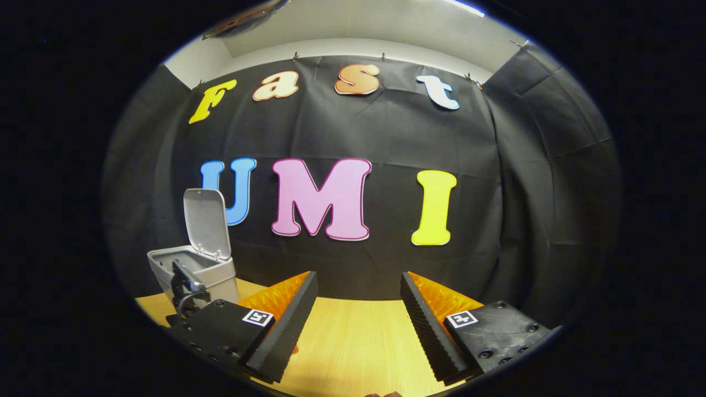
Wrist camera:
- How far is the surface at (338,140) from where the picture was taken?
- Estimated at 60.8 cm.
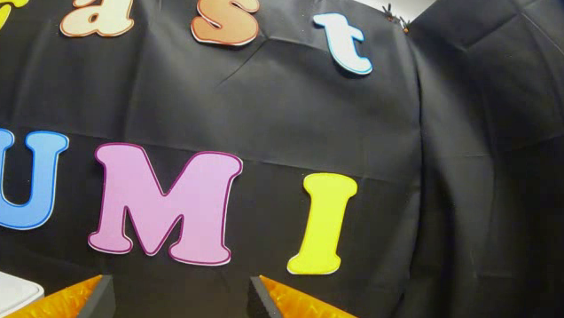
- How far is the surface at (52,140) from where the picture was taken?
- Estimated at 54.7 cm.
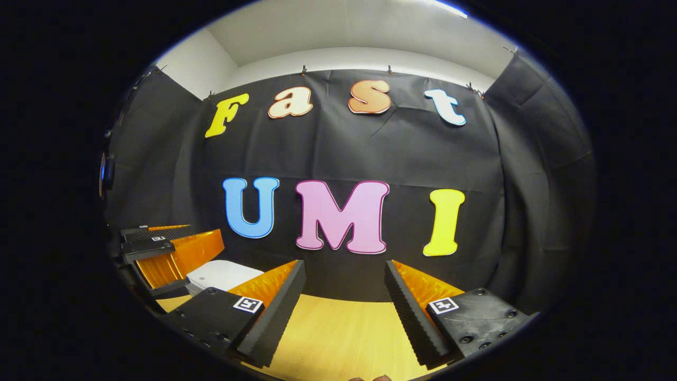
- How far is the surface at (234,123) from where the picture was taken?
- Estimated at 76.7 cm.
